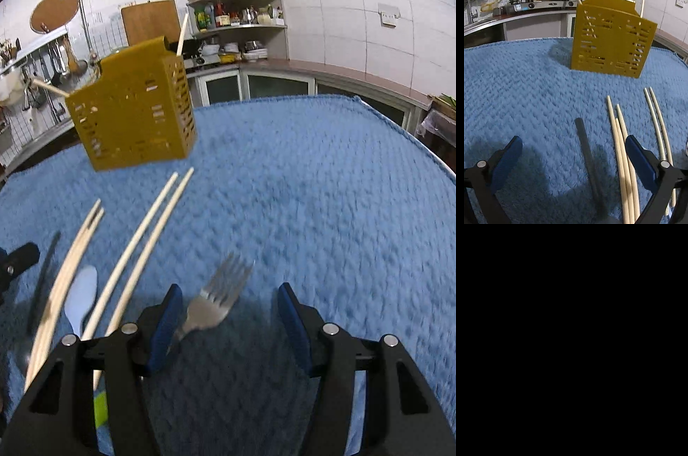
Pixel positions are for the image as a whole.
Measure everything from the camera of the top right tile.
How far does the camera sit from the blue towel @ <488, 93>?

182 mm

Checking: how far is the yellow holder @ <613, 38> from the blue towel @ <488, 93>?

235 mm

Find the real distance, not the image one, between the spot at pixel <622, 52> and the spot at pixel <637, 190>.

223 mm

What is the depth value of the spot at pixel <622, 52>?

216 mm

Range to the spot at pixel <483, 112>?

158 mm

Out of the spot at pixel <637, 190> and the yellow holder @ <613, 38>, which is closer in?

The spot at pixel <637, 190>

Depth estimate for the spot at pixel <630, 207>, please.

100 mm

What depth would a depth sensor at the camera report for the spot at pixel <594, 101>?

197 mm

